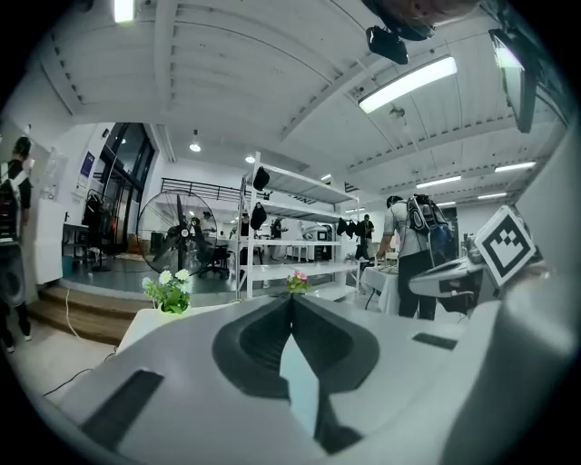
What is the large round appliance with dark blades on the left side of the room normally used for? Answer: Circulating air
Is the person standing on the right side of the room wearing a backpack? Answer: Yes, that person is wearing a backpack.
Along the viewing direction, how far away is the surface at (349, 122)? Reply in plain English. Answer: 5.7 ft or so.
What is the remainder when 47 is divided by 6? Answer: Five
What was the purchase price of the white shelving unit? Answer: The photo cannot show that.
Verify: the standing fan at (178, 232) has smaller depth from the camera than the surface at (211, 267). Answer: Yes
